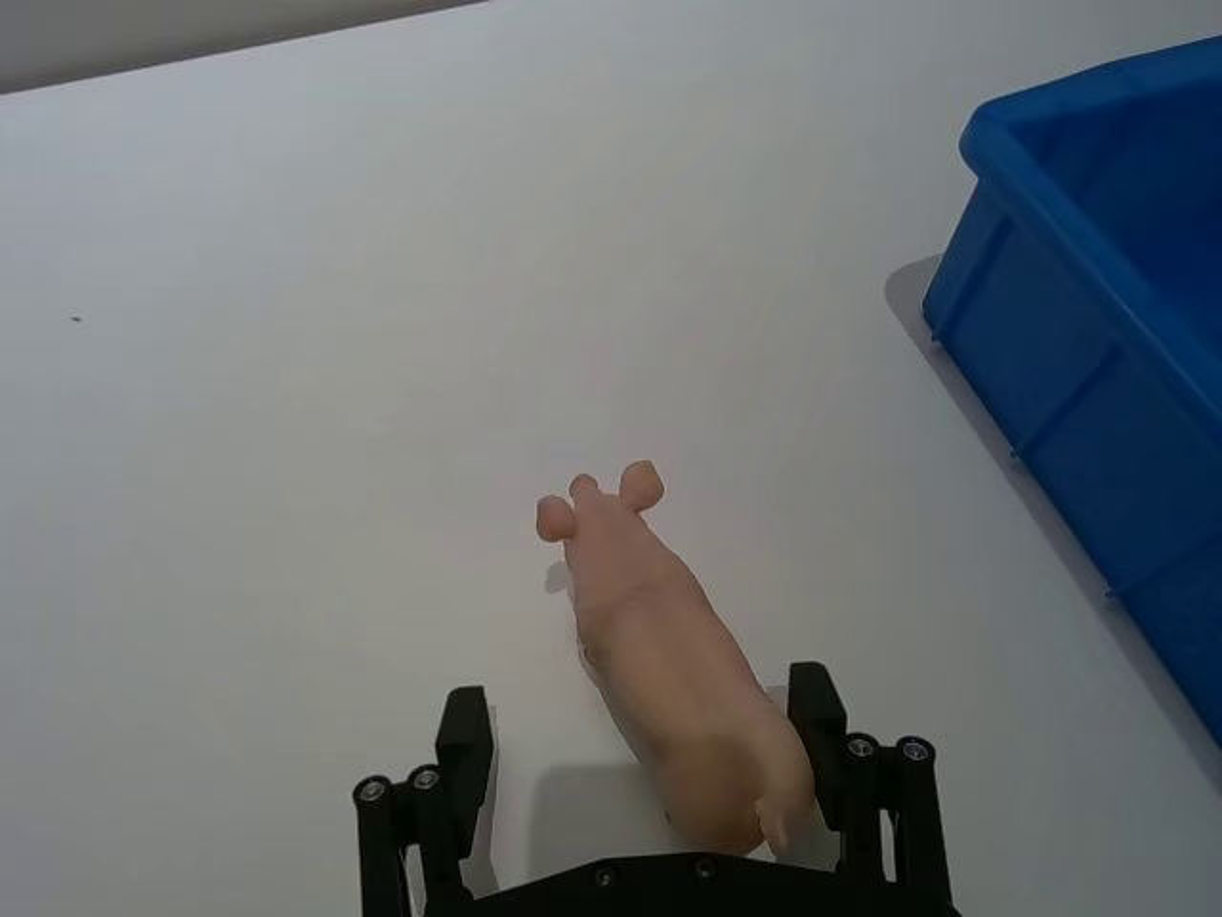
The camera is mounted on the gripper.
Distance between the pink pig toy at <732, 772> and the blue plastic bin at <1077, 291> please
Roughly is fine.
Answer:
A string stretched from the pink pig toy at <732, 772> to the blue plastic bin at <1077, 291> would measure 13 centimetres.
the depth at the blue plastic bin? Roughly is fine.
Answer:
The blue plastic bin is at a depth of 17 centimetres.
